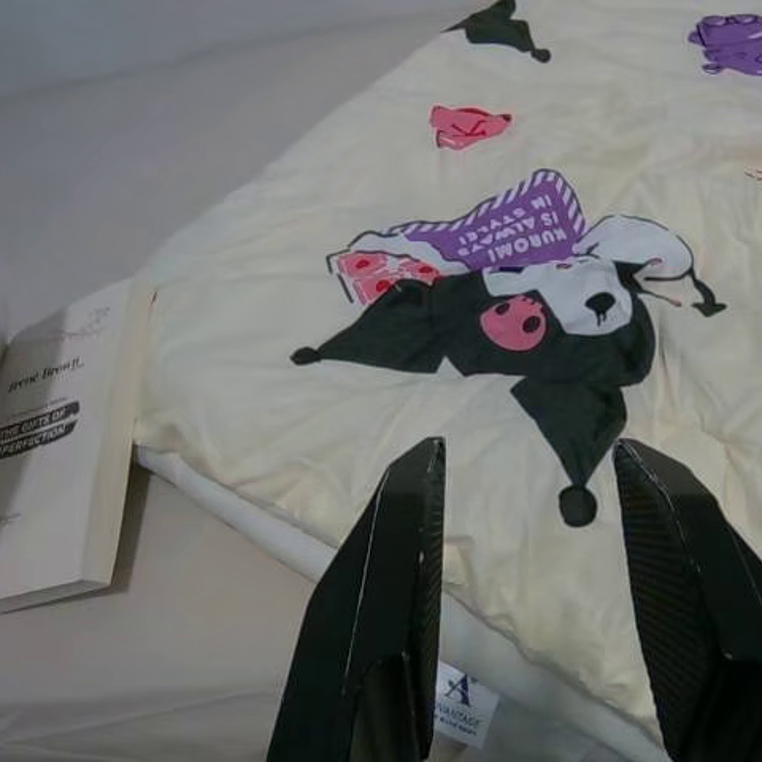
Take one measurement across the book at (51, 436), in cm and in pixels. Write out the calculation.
Physical span: about 19.5 cm
Edge pixels: (31, 606), (68, 306)
Apparent span = sqrt((68 - 31)^2 + (606 - 306)^2) = 302 px
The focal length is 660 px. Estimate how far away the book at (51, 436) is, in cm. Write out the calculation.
Depth = focal length * physical span / apparent span = 660 * 19.5 / 302 = 42.6 cm
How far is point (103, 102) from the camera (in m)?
0.872
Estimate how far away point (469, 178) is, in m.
0.498
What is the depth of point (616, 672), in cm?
28.2
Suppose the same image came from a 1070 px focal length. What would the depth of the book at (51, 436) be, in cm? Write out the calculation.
Depth = focal length * physical span / apparent span = 1070 * 19.5 / 302 = 69.1 cm
